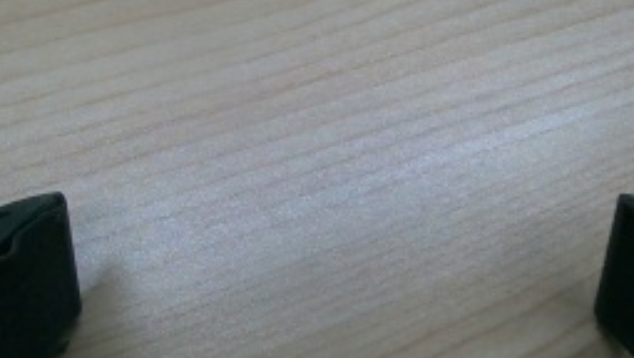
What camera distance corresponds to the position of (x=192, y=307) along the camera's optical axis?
0.10 metres

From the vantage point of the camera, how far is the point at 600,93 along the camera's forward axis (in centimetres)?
12.4

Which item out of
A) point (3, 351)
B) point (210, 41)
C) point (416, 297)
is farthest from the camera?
point (210, 41)

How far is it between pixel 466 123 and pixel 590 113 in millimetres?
28

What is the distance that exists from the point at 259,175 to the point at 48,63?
5.6cm

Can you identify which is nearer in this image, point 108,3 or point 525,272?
point 525,272

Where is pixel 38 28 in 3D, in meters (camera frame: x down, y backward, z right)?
(-0.035, -0.123, -0.066)

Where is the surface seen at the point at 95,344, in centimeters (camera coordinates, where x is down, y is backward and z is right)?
(2.9, -9.3, -3.9)

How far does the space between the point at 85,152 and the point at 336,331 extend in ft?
0.20

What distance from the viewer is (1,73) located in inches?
4.59

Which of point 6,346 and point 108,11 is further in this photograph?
point 108,11

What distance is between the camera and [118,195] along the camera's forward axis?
0.348 ft

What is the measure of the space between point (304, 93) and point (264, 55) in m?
0.01

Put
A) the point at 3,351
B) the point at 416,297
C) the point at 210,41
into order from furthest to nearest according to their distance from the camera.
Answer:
the point at 210,41, the point at 416,297, the point at 3,351

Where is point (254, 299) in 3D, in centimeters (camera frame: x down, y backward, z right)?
(2.2, -9.9, -1.2)

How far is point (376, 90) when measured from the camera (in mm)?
121

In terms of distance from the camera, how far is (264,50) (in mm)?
124

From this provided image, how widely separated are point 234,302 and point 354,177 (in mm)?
35

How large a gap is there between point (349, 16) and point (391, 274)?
0.06 meters

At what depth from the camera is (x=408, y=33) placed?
128mm

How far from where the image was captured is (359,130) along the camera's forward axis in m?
0.12

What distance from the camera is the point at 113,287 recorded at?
9.8cm

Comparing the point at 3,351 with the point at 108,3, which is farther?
the point at 108,3
